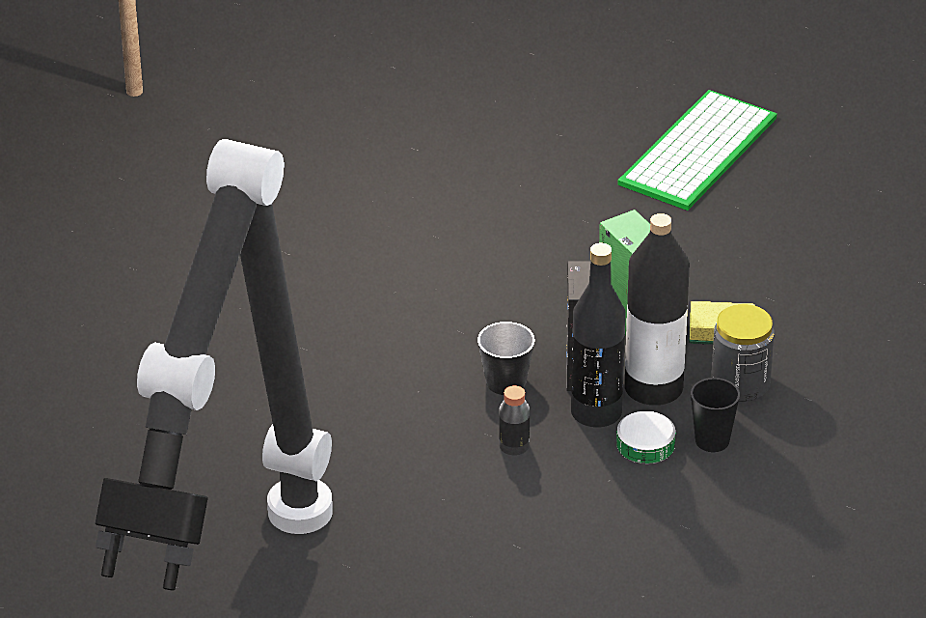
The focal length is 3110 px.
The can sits 4.51 m from the camera.
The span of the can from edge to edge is 0.08 m.
